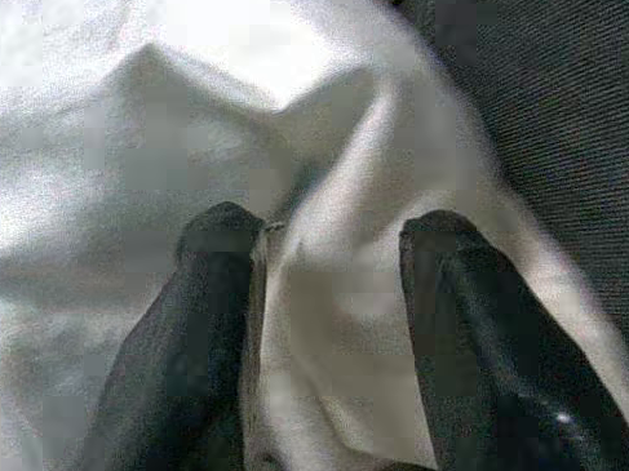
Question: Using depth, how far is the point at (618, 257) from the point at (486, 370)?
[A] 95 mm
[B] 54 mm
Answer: A

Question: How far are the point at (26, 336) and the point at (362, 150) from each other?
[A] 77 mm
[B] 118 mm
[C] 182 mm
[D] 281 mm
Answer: A

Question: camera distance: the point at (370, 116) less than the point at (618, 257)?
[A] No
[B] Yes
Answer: B

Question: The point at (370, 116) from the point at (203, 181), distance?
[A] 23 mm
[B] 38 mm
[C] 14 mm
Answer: B

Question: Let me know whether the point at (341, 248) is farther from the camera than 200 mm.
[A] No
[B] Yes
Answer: A

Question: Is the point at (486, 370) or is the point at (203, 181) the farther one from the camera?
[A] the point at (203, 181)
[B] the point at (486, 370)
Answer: A

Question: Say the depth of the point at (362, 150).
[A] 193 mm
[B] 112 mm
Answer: B

